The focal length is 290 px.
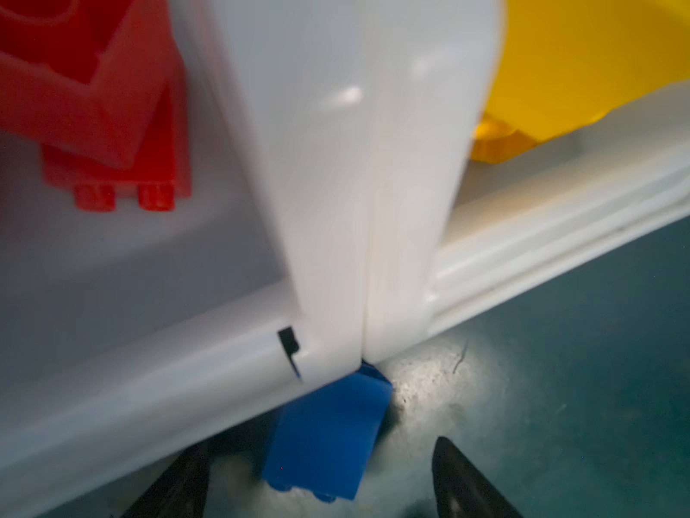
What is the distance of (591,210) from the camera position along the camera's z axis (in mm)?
75

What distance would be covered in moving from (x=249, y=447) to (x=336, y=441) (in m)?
0.033

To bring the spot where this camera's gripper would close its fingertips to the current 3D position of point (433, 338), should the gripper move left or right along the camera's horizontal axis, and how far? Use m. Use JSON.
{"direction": "right", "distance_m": 0.042}

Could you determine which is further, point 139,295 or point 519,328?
point 519,328

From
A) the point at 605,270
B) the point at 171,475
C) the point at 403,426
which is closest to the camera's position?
the point at 171,475

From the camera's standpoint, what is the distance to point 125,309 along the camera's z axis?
84 millimetres

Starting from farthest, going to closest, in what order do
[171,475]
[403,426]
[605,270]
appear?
[605,270], [403,426], [171,475]

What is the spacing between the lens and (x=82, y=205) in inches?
2.87

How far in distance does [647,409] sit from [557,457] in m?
0.047

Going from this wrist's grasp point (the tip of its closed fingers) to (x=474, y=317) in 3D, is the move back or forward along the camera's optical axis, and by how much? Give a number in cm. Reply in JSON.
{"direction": "forward", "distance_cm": 2.5}

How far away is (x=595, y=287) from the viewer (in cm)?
12.8

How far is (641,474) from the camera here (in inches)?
5.32

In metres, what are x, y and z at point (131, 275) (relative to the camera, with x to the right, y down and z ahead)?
(-0.067, 0.005, 0.085)

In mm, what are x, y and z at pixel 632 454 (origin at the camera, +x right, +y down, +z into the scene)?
(127, 81, 134)

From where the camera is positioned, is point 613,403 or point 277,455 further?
point 613,403

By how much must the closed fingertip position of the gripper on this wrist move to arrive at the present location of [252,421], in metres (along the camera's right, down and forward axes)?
(-0.023, -0.005, 0.006)

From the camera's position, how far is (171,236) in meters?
0.087

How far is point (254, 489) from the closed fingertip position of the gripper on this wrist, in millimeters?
30

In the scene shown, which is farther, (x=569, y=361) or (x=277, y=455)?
(x=569, y=361)

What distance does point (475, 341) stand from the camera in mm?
115

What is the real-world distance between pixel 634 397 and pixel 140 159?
20.4 centimetres

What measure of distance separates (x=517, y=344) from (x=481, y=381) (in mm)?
20

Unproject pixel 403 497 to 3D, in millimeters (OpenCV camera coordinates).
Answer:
(22, 86, 108)

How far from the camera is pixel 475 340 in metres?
0.115

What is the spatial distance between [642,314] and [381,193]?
0.152m

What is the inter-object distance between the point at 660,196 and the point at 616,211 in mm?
13

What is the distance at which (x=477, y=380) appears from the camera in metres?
0.115
